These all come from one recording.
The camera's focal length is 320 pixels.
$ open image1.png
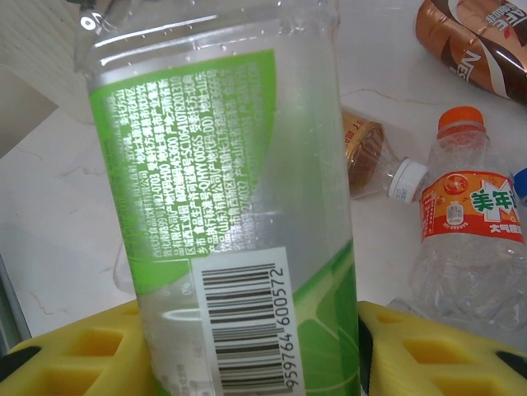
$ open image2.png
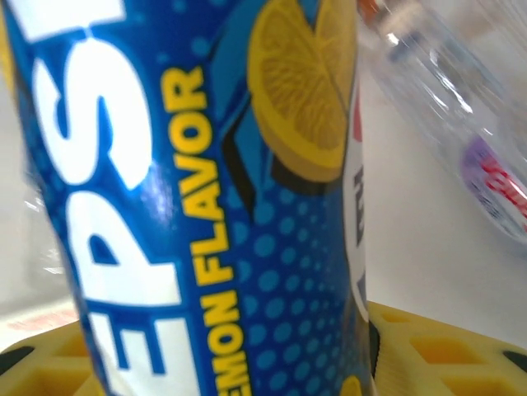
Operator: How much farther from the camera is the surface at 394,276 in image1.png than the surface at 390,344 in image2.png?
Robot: 6.8 in
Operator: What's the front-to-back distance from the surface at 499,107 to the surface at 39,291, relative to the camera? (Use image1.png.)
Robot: 2.7 in
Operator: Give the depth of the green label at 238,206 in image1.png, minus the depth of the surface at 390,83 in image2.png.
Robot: -7.4 in
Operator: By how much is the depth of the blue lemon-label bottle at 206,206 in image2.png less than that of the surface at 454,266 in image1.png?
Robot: 5.3 in
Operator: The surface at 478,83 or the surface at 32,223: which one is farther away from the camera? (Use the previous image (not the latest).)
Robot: the surface at 32,223
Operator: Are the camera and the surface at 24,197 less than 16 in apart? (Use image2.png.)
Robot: yes
